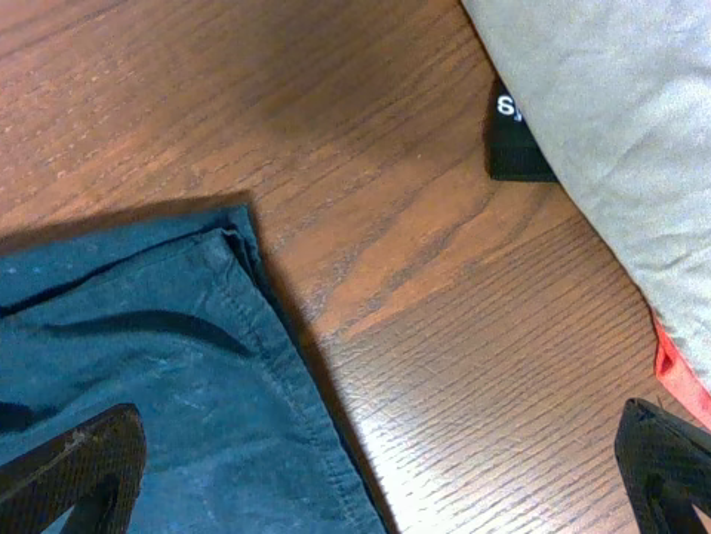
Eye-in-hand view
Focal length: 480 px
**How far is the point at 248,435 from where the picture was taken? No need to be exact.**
232 mm.

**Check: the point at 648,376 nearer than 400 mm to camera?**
Yep.

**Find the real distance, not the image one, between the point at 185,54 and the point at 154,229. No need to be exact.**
84 mm.

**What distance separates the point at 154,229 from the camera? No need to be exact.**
230 mm.

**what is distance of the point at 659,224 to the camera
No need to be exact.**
209 mm.

